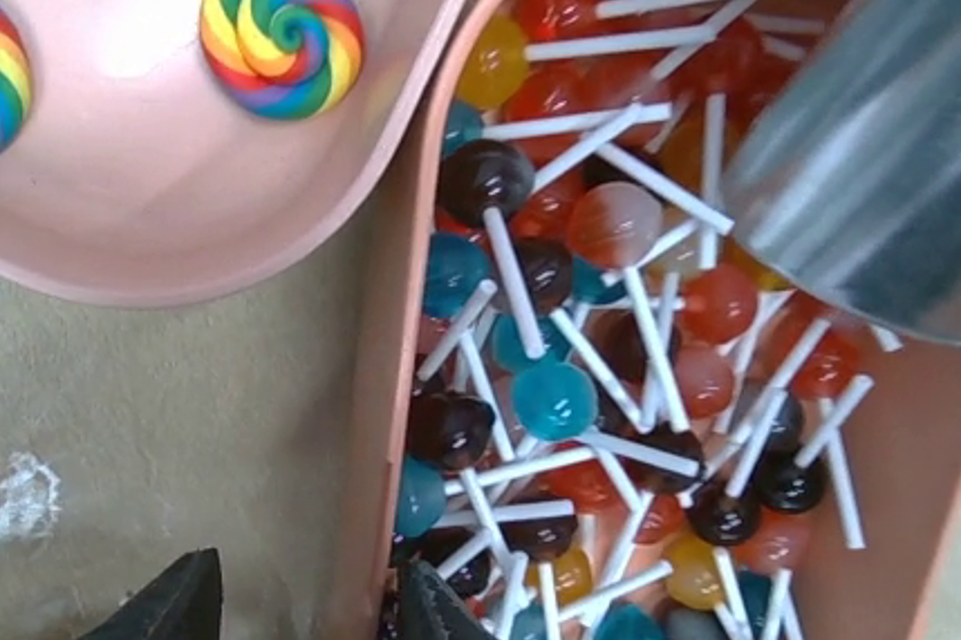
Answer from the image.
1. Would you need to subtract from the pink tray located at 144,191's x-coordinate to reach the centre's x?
no
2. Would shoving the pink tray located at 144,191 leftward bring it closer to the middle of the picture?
no
